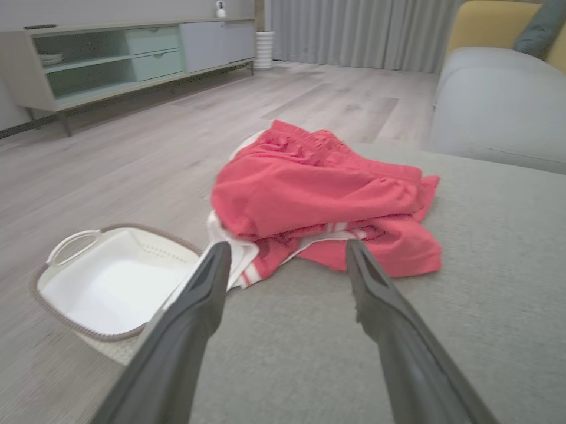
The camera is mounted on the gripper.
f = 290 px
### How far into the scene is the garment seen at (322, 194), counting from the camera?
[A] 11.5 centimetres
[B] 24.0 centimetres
B

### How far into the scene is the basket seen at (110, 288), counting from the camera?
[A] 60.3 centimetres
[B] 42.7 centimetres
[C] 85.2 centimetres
A

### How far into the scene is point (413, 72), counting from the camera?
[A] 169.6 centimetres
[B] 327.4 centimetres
B

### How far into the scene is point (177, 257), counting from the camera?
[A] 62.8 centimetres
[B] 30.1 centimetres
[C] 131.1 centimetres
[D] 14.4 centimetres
A

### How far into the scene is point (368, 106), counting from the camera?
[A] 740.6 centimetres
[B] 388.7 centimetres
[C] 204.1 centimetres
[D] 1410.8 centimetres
C

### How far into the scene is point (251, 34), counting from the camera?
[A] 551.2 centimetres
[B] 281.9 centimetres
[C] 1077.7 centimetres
B

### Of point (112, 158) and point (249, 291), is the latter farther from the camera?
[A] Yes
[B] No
B

